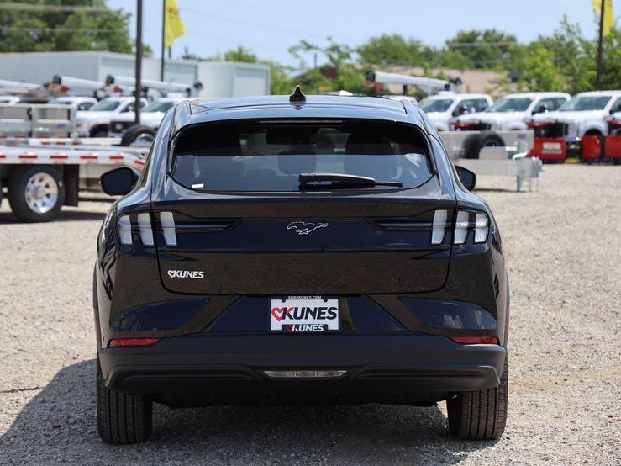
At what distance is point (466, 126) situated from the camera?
118ft

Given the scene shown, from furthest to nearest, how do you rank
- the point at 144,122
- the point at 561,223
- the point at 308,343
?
the point at 144,122 → the point at 561,223 → the point at 308,343

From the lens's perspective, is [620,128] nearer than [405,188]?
No

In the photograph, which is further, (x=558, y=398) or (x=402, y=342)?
(x=558, y=398)

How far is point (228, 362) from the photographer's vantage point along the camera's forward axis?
503 centimetres

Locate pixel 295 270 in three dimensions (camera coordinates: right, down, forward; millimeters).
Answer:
(-64, 157, 5060)

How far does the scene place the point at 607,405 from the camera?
654 cm

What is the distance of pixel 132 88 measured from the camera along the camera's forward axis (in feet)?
140

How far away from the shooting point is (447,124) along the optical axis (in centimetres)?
3718

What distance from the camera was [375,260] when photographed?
5.06 m

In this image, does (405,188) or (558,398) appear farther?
(558,398)

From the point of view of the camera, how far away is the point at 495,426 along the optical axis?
224 inches

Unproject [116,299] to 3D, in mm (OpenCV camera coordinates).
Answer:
(-834, 283, 5151)

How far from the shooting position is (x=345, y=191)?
17.0ft

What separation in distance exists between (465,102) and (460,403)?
109ft

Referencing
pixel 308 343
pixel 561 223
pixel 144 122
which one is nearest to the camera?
pixel 308 343

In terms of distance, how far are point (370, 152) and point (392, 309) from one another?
82cm

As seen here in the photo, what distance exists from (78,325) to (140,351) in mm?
4174

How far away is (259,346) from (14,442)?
152 cm

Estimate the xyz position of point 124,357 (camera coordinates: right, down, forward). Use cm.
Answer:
(-79, 53, 509)

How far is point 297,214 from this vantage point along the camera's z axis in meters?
5.08

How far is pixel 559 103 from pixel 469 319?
3463 cm

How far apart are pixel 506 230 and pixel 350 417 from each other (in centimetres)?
1068
